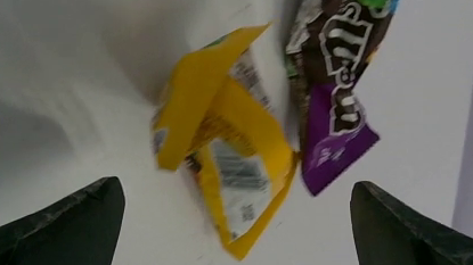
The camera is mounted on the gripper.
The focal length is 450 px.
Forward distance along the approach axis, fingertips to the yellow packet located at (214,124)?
1.4 cm

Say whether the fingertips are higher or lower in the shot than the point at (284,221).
higher

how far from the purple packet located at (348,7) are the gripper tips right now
10.4 cm

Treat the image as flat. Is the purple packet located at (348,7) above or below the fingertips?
above

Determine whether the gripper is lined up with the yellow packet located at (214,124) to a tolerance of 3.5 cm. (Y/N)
Y

